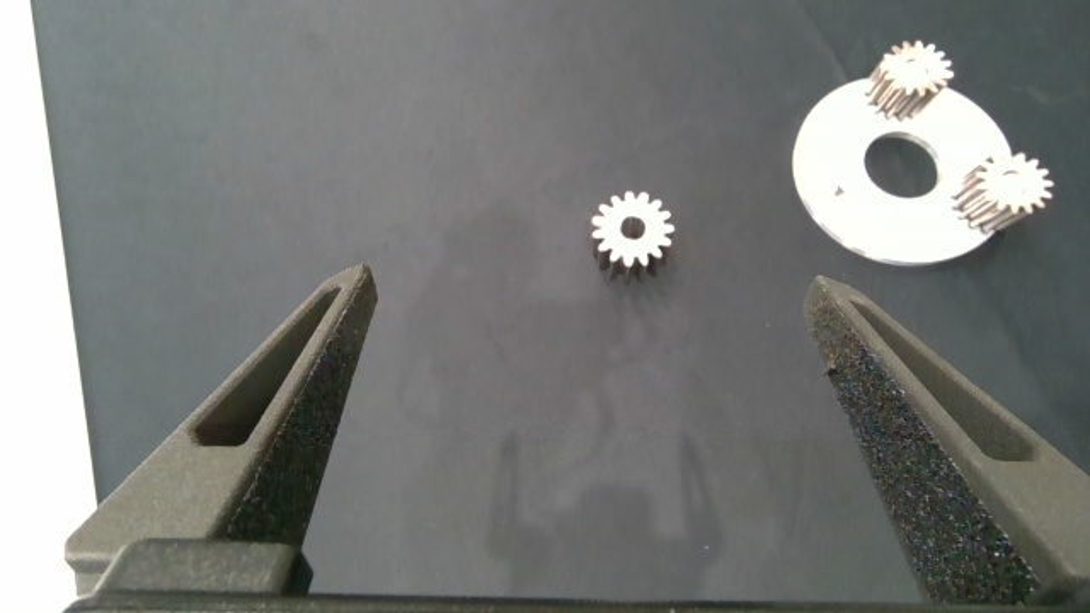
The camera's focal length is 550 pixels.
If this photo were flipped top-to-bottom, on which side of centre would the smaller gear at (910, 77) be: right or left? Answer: right
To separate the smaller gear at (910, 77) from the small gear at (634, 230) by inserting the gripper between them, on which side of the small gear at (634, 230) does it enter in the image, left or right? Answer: right
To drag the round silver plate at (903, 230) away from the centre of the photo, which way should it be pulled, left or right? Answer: right
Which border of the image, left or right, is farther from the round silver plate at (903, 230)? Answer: left
